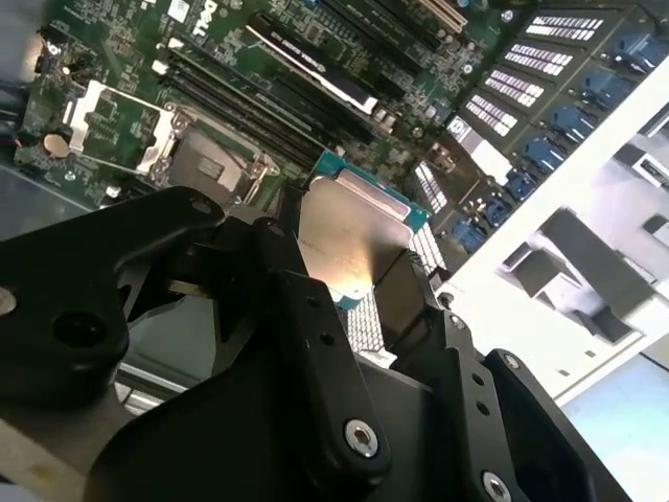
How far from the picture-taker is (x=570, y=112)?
8.32 inches

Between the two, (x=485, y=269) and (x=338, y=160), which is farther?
(x=485, y=269)

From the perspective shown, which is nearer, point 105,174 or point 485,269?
point 485,269

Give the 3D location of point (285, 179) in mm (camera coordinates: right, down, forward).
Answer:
(-41, -61, 357)

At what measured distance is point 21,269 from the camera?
0.07 metres

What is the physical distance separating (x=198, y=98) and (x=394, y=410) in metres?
0.31

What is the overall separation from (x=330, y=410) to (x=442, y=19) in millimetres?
295

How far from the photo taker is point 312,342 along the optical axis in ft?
0.25

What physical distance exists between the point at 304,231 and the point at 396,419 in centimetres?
7.7

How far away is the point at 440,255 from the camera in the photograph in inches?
10.66

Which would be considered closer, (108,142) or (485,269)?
(485,269)

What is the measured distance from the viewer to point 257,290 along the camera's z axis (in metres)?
0.09

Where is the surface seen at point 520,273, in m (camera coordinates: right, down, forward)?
(0.190, 0.024, 0.421)

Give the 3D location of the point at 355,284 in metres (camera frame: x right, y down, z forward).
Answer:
(0.008, 0.013, 0.155)

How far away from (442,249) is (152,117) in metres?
0.25

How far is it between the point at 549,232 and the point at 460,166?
0.579 feet

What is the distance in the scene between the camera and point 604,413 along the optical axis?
1911mm

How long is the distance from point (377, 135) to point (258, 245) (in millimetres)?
260

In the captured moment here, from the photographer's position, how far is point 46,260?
0.07 meters

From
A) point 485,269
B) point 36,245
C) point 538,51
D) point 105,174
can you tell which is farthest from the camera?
point 105,174

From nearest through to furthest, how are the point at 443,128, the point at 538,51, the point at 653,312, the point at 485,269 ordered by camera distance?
the point at 485,269 → the point at 538,51 → the point at 653,312 → the point at 443,128

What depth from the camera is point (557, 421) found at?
9.3 cm

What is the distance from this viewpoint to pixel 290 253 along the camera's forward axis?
10.3 centimetres
